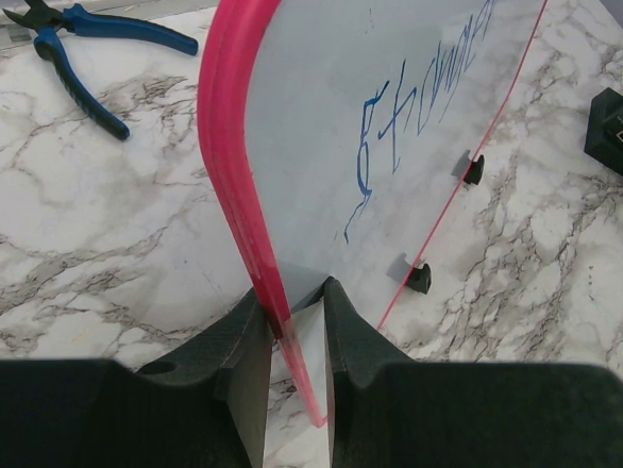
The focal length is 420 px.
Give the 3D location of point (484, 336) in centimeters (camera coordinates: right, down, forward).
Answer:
(15.9, 9.5, 37.9)

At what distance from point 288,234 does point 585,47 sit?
2.256ft

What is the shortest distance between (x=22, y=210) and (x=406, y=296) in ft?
1.025

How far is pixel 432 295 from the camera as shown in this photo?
378 mm

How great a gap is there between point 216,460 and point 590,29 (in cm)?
77.4

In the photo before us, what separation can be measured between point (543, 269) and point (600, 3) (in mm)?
503

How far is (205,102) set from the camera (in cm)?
6.2

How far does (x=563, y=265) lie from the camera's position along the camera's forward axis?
17.17 inches

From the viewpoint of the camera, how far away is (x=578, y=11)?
61.9 centimetres

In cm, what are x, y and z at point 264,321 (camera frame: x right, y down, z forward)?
(-1.4, 2.5, 12.1)

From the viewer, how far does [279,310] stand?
0.119 meters

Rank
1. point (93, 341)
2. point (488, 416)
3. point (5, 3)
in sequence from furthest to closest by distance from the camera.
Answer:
point (5, 3)
point (93, 341)
point (488, 416)

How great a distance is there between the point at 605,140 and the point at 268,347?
0.531m

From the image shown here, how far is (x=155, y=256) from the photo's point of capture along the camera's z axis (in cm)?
32.0

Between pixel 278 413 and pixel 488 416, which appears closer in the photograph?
pixel 488 416

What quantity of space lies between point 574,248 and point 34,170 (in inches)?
20.50

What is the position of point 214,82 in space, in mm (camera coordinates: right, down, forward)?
(-14, -22, 60)

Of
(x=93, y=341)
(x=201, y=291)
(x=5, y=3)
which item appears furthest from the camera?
(x=5, y=3)

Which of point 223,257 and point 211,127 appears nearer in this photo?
point 211,127

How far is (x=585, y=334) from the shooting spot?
0.413 m

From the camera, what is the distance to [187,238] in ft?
1.089

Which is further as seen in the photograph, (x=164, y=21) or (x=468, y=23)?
(x=164, y=21)

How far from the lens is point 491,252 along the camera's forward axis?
16.33 inches
